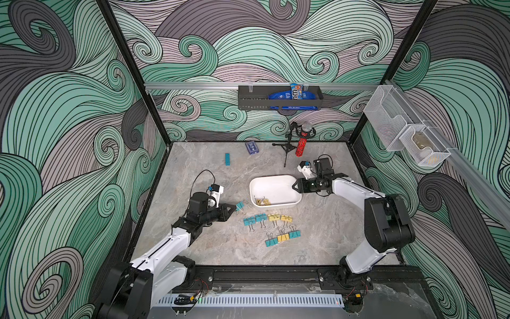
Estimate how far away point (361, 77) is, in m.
0.963
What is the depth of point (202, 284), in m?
0.723
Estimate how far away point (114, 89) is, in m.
0.795
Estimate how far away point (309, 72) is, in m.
0.937
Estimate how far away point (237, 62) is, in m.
0.908
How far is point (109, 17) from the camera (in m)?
0.745
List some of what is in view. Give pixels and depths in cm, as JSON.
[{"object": "red glitter microphone", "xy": [307, 126], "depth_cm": 92.0}, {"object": "black corner frame post", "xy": [428, 6], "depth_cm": 71.6}, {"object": "blue card box", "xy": [252, 148], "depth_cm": 118.0}, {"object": "black left corner post", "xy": [103, 4], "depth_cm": 71.3}, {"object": "blue package in shelf", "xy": [287, 94], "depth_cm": 93.8}, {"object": "black microphone tripod stand", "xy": [292, 133], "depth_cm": 104.7}]
